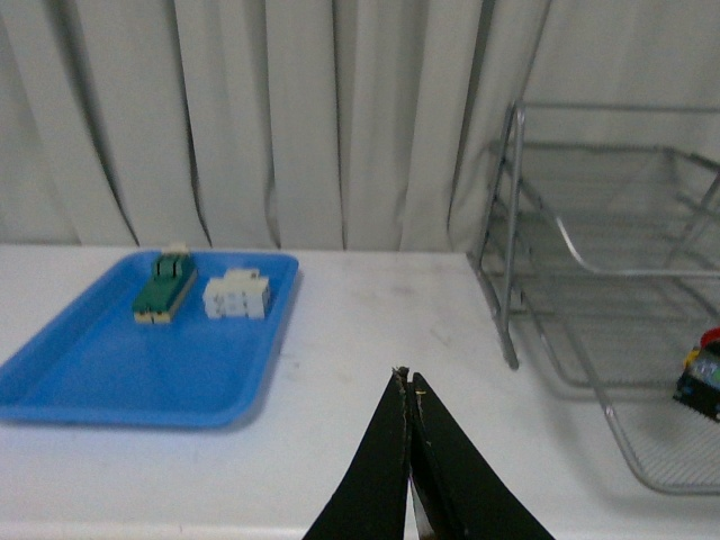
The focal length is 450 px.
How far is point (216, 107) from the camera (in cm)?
63.0
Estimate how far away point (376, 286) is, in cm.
66.3
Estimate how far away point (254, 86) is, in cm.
60.9
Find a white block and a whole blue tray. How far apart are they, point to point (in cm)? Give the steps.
White block: pixel (236, 296), depth ~ 57.2 cm
Whole blue tray: pixel (101, 371), depth ~ 50.2 cm
Gap in the image plane ~ 15.7 cm
Depth gap = 57.2 - 50.2 = 7.0 cm
Straight-line distance = sqrt(gap in the image plane**2 + depth gap**2) = sqrt(15.7**2 + 7.0**2) = 17.2 cm
